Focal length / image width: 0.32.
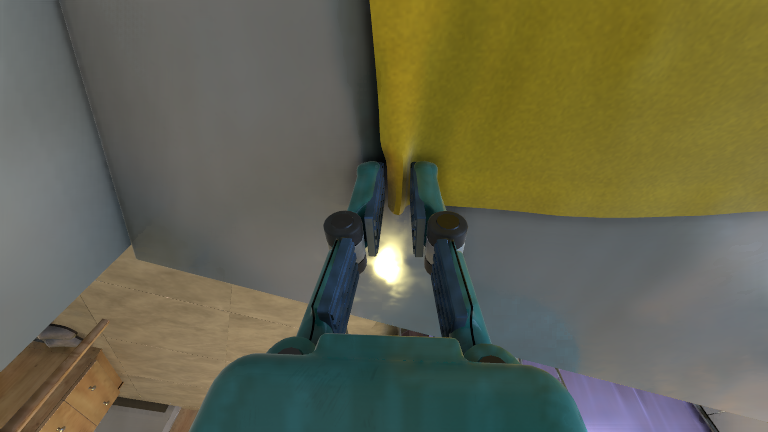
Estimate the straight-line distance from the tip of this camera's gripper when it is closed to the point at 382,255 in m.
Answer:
0.067

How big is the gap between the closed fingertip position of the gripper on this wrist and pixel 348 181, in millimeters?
32

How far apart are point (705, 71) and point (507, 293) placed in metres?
0.162

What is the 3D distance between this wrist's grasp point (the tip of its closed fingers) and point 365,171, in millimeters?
20

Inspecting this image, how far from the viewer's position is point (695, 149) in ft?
0.414

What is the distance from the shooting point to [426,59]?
0.352ft

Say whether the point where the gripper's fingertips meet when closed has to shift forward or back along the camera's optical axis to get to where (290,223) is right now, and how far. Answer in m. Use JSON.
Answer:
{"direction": "forward", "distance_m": 0.040}

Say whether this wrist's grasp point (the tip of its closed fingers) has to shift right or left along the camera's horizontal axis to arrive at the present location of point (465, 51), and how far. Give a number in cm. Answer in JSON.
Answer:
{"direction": "right", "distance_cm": 2.5}

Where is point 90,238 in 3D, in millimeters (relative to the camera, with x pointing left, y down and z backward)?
(174, 13, -161)

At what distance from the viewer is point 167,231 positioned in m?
0.186

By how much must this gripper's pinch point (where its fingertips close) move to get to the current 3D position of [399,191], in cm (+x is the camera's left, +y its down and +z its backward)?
(-0.2, -0.3, -0.5)

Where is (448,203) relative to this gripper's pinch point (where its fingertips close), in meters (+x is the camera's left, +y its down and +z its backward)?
(-0.030, 0.002, -0.017)

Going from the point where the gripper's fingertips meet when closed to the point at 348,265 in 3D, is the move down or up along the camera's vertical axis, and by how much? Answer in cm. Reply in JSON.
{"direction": "down", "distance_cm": 2.6}

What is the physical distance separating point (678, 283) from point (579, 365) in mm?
149

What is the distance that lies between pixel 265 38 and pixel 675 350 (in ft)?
1.354

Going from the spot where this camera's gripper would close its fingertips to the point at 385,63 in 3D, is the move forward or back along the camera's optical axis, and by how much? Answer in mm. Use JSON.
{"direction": "back", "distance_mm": 29}

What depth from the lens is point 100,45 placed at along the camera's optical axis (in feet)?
0.373

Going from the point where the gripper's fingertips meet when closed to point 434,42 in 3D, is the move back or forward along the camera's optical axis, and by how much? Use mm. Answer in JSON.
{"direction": "back", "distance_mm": 32}

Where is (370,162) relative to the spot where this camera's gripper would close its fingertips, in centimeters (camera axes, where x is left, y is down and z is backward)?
(1.3, -1.8, -0.1)

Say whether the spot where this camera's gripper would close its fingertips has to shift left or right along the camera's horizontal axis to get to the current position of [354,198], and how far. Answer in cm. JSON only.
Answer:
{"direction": "left", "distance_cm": 1.9}
